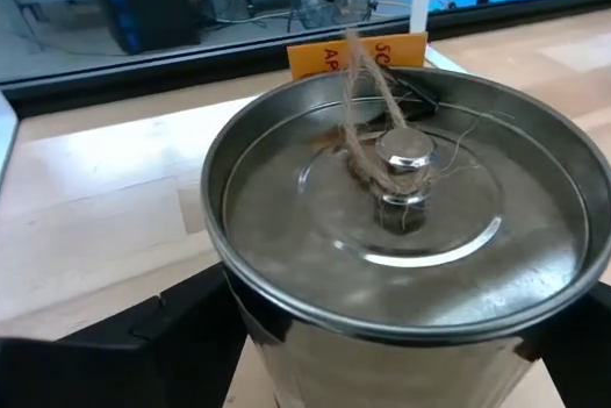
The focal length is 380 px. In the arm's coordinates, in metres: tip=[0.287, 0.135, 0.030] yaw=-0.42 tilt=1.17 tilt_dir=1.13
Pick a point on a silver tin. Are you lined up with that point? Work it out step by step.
Silver tin: at (408, 241)
Where the gripper would land if lowered straight down: (385, 268)
Offset right in the image ≈ 0.001 m
Offset up in the image ≈ -0.009 m (measured in the arm's xy plane; from this camera angle, the point appears above the landing spot)
Image right, in the arm's axes = (cos(yaw), sin(yaw)) = (cos(-0.42), sin(-0.42)) = (0.913, -0.408)
Image up, in the arm's axes = (-sin(yaw), cos(yaw)) = (0.408, 0.913)
Move = offset right × image right + offset up × image up = 0.001 × (0.913, -0.408) + (-0.009) × (0.408, 0.913) = (-0.003, -0.009) m
New position = tip + move = (0.287, 0.135) + (-0.003, -0.009) = (0.284, 0.126) m
Distance to move = √((-0.003)² + (-0.009)²) = 0.009 m
Lined up (within 0.02 m)? 0.009 < 0.02, so yes
